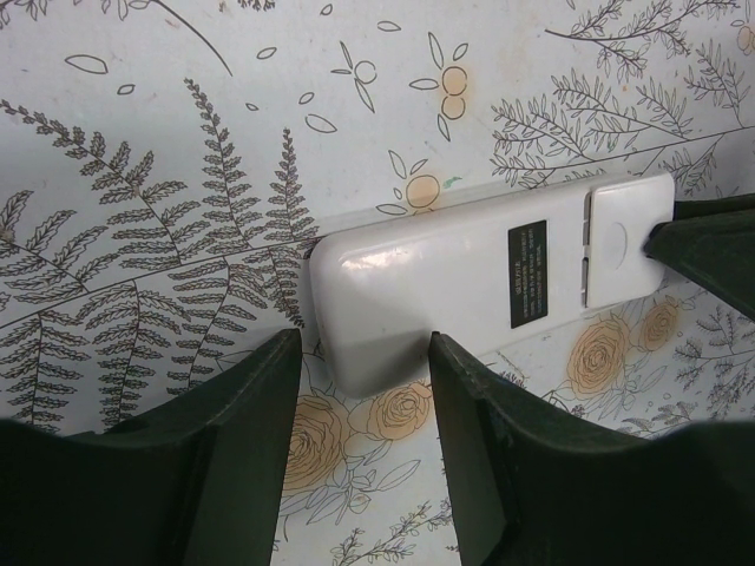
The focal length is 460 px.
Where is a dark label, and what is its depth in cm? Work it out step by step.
Position in the image: (527, 241)
Edge pixels: (527, 225), (527, 322)
Size in pixels = 322 − 225 = 97 px
Physical size ≈ 3.5 cm
Distance from the camera = focal length × physical size ÷ size in pixels = 460 × 3.5 ÷ 97 = 16.6 cm
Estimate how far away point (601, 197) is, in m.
0.16
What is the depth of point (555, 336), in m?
0.20
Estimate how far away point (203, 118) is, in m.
0.12
